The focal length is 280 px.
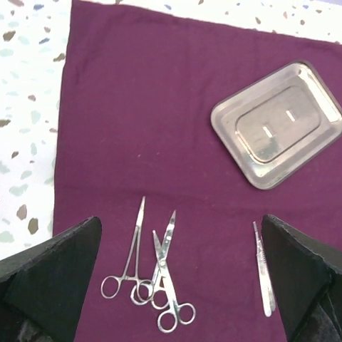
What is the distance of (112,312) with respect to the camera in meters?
0.369

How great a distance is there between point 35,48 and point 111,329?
1.346 ft

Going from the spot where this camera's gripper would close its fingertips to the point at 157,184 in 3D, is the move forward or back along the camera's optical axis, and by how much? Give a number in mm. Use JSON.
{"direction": "forward", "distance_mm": 267}

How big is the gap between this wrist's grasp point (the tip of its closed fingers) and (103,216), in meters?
0.266

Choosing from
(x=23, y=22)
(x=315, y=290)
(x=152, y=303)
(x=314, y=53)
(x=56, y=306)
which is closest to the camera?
(x=315, y=290)

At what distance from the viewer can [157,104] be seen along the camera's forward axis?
44.3cm

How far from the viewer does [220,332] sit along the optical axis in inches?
15.19

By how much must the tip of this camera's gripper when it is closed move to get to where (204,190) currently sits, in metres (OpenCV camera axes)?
(0.047, 0.005, 0.278)

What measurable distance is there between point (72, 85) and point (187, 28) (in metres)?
0.221

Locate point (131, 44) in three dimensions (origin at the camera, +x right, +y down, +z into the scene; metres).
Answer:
(-0.063, -0.206, 0.457)

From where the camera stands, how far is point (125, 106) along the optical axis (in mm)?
432

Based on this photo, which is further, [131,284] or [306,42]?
[306,42]

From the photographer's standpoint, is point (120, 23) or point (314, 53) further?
point (314, 53)

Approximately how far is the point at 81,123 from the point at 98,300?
244 mm

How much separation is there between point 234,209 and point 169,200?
10.5cm

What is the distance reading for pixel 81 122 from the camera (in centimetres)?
41.5

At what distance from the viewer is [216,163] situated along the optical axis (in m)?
0.440

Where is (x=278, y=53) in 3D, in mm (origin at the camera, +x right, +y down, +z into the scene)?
(205, -222, 509)

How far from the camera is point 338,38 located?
1.801 feet

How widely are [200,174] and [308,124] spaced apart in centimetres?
23.2

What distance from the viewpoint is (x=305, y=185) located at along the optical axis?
1.510ft

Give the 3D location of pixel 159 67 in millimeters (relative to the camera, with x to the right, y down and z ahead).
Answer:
(-17, -169, 457)

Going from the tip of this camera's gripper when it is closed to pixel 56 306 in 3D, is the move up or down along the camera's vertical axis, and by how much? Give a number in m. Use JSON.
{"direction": "down", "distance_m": 0.023}

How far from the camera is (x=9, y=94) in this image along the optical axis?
1.336 feet

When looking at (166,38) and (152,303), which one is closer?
(152,303)

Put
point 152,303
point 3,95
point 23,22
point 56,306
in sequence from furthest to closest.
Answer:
1. point 23,22
2. point 3,95
3. point 152,303
4. point 56,306

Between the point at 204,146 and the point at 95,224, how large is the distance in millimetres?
319
